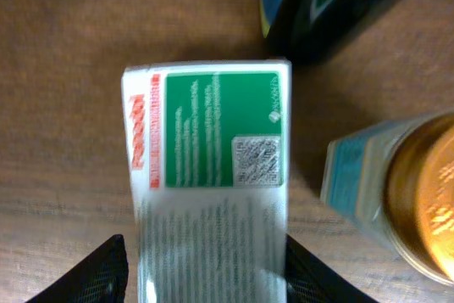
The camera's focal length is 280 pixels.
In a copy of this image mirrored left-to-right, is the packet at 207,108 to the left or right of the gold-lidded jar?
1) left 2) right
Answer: 2) right
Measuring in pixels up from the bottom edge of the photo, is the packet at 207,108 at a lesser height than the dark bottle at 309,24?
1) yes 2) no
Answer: 1) yes
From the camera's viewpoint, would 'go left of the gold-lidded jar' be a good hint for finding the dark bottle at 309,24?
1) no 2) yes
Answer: 2) yes
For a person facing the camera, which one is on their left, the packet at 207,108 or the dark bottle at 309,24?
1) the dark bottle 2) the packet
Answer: 1) the dark bottle
